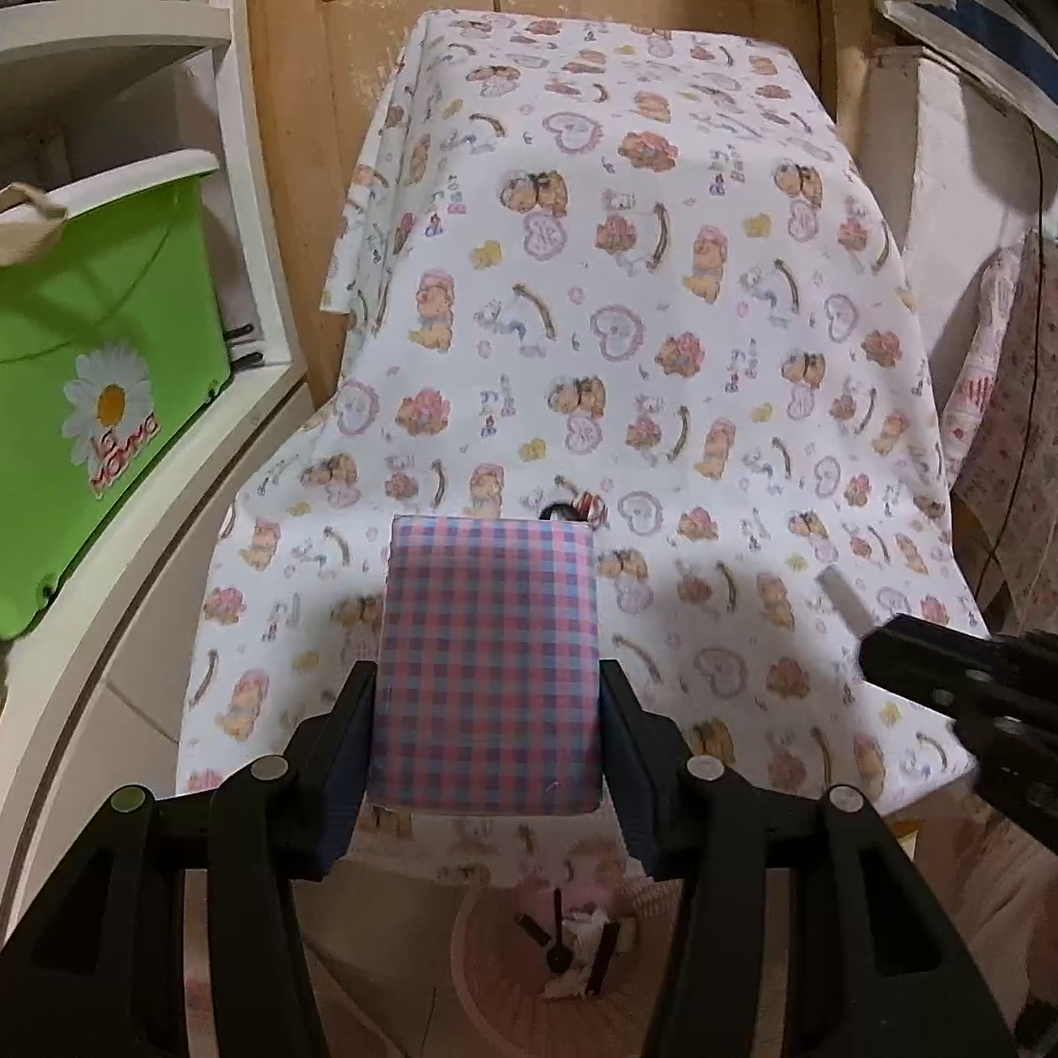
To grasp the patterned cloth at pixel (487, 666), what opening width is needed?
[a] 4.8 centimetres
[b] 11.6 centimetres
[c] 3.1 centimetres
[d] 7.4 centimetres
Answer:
[a]
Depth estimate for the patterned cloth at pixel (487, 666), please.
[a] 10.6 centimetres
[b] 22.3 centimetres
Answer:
[a]
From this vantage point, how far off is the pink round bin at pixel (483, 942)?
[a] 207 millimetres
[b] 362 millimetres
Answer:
[b]
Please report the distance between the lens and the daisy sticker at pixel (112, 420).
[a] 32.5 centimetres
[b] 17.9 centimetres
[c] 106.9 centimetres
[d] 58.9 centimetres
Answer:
[a]
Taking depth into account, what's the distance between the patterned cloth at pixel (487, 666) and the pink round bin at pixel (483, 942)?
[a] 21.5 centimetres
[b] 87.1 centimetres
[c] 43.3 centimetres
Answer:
[c]
